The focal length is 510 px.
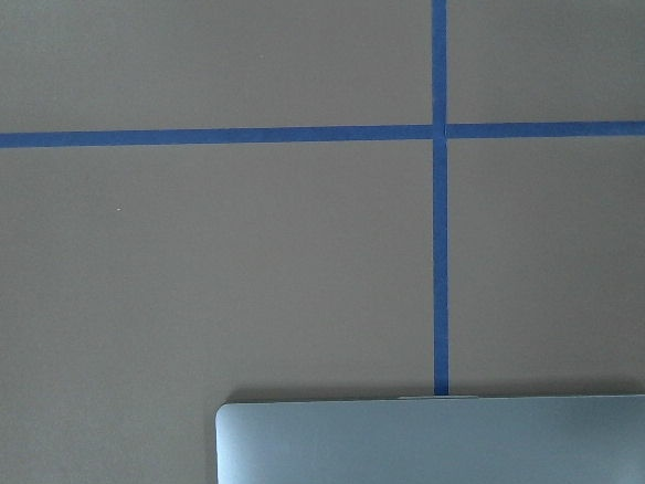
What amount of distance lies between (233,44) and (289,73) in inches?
1.68

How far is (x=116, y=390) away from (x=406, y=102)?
28.6 centimetres

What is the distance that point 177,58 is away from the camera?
1.137 ft

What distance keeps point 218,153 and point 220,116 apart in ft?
0.081

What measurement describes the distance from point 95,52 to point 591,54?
33.4 centimetres

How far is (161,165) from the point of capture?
0.352 metres

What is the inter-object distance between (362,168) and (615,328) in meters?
0.206

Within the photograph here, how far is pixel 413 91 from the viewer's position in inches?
13.60

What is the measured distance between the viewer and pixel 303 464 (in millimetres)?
359

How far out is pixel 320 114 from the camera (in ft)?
1.140

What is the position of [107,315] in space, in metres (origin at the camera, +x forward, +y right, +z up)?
(0.359, -0.151, -0.052)

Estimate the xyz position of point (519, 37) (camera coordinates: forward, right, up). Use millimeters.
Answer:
(342, 131, 137)

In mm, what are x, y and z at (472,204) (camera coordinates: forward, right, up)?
(350, 102, 25)

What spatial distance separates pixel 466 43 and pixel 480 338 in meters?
0.200

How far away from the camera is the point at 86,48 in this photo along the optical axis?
1.139ft

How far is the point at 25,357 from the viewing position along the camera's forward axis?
0.362 metres

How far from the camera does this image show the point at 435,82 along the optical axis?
1.132 ft

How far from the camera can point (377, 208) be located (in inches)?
13.83
